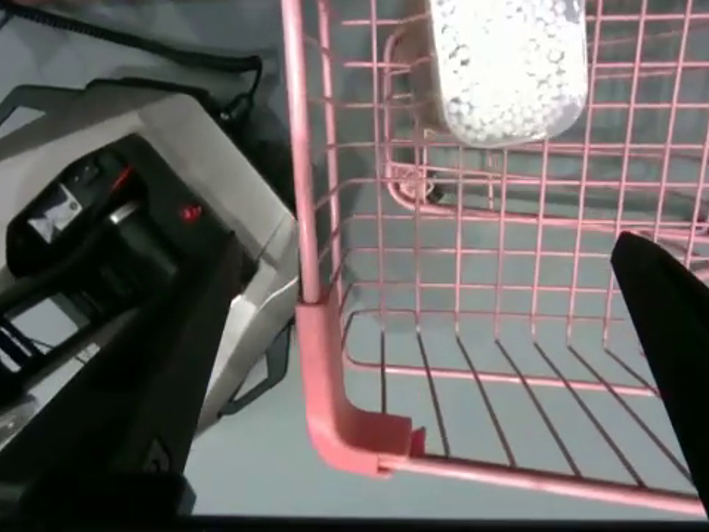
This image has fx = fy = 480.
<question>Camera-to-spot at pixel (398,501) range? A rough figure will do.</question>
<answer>955 mm</answer>
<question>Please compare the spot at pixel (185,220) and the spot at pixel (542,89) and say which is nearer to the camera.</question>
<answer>the spot at pixel (542,89)</answer>
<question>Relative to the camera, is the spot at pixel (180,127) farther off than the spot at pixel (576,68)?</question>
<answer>yes</answer>
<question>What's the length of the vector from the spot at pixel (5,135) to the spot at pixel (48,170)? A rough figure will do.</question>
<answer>85 mm</answer>
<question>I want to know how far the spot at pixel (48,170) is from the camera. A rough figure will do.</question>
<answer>721 mm</answer>
